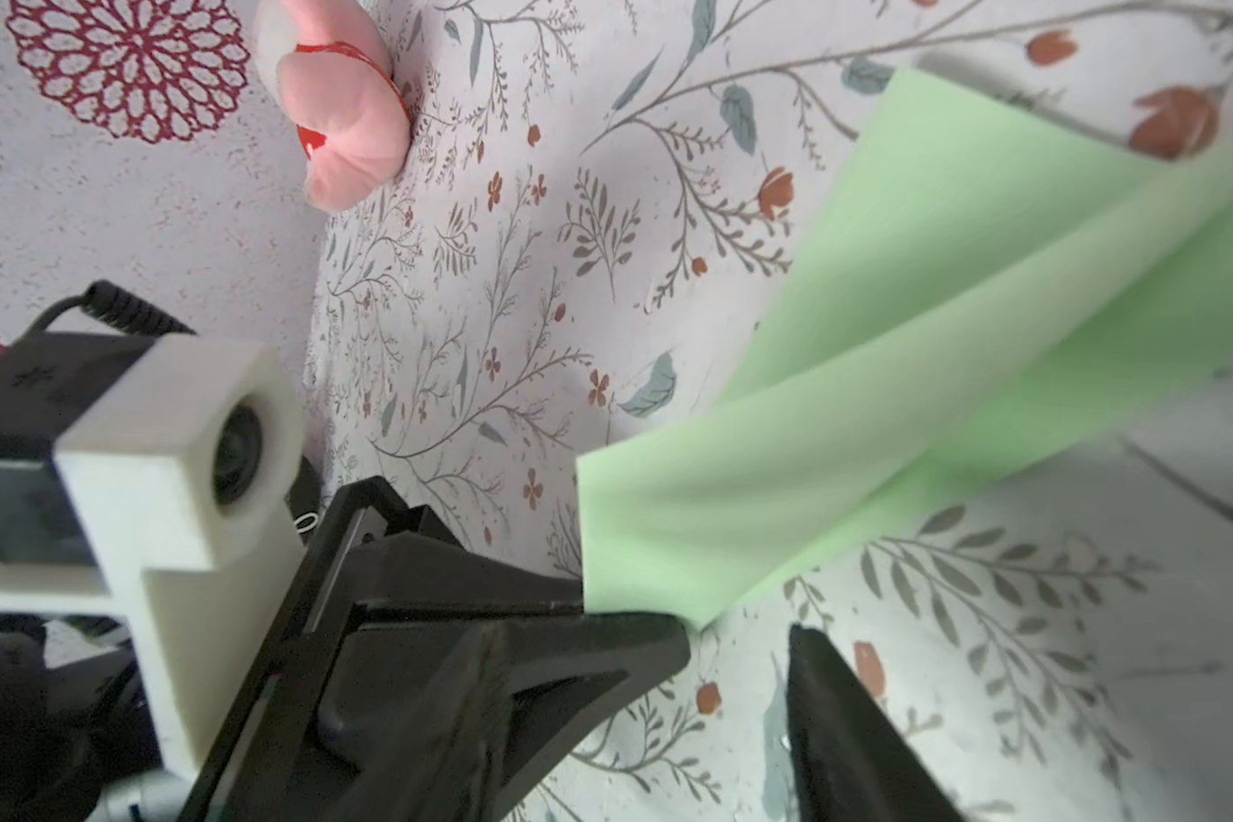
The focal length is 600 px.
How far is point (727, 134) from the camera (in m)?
0.169
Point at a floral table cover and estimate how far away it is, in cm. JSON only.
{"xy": [1181, 653], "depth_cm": 8.6}
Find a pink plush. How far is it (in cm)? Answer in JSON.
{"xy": [323, 60], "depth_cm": 34.3}
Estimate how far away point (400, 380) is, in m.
0.364
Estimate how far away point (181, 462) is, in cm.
9.4
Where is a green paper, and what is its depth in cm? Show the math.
Pixel: (927, 308)
Edge pixels: (868, 125), (1030, 463)
Size in the image = √((1030 − 868)² + (463 − 125)²) = 375 px
Actual size ≈ 7.0 cm
Distance = focal length × actual size ÷ size in the image = 600 × 7.0 ÷ 375 = 11.2 cm
